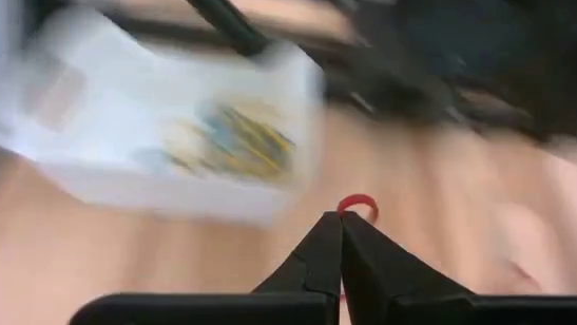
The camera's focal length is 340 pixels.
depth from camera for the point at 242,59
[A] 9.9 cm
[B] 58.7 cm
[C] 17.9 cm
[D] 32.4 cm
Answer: [D] 32.4 cm
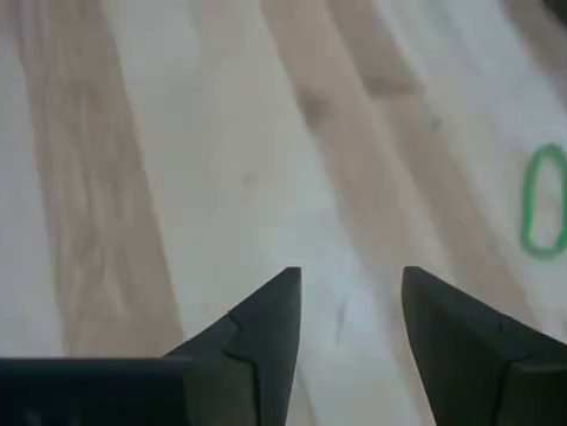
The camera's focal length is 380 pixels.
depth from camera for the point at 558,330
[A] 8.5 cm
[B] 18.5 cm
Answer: [B] 18.5 cm
